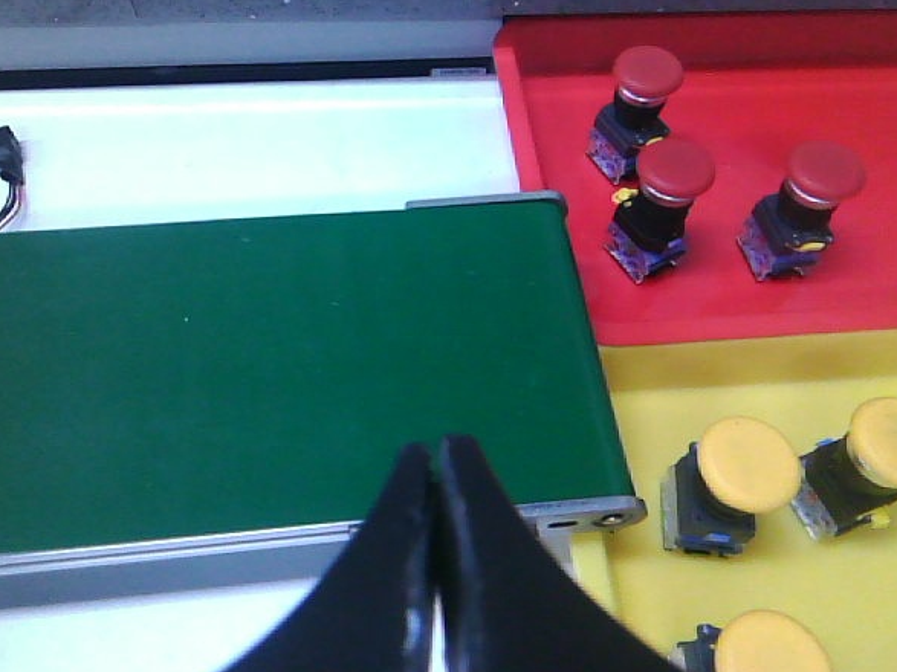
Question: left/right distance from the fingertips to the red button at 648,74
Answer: Right by 4.4 in.

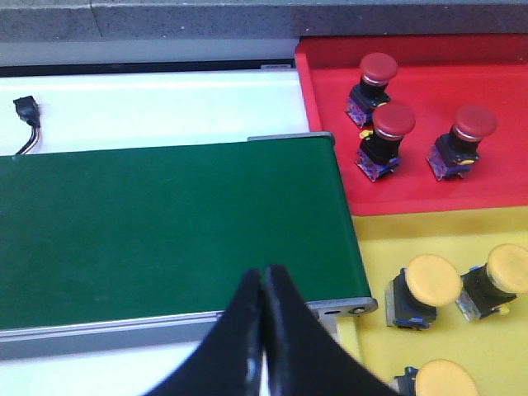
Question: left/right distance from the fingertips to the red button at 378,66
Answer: Right by 4.4 in.

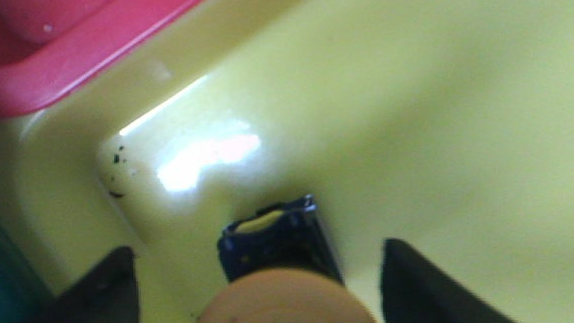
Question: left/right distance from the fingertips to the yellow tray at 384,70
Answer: Right by 1.5 in.

